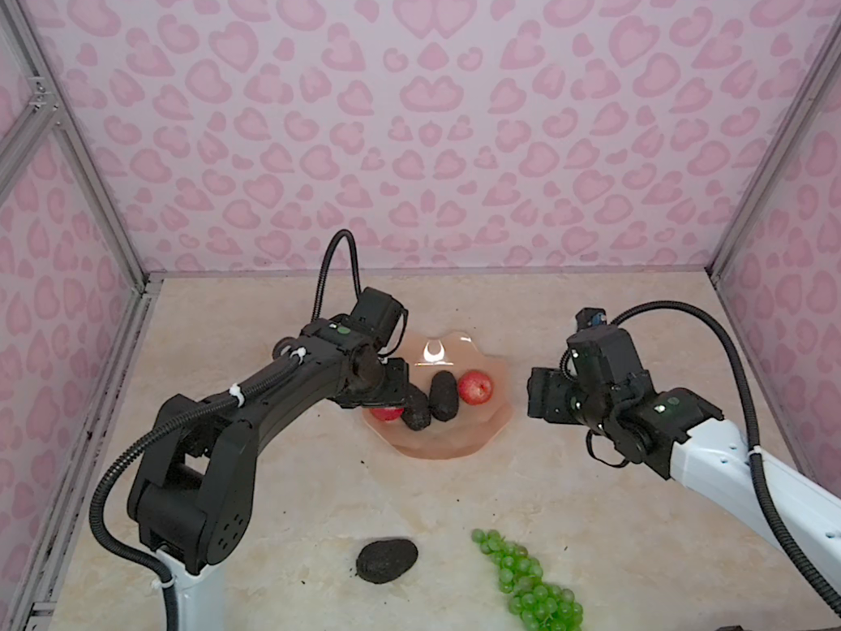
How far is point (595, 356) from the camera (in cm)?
64.7
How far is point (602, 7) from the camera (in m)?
0.886
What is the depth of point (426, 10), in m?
0.890
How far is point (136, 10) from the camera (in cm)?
88.1
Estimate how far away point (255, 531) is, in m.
0.905
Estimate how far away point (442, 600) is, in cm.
83.6
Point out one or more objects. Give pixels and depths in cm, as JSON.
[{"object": "green grape bunch", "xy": [552, 612], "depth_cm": 78.6}]
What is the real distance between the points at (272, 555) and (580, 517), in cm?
45.7
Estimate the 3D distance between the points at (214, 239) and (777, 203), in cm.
104.9
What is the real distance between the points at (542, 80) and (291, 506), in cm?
77.3
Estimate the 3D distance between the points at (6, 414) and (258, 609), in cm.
46.0
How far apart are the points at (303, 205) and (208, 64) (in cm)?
29.7
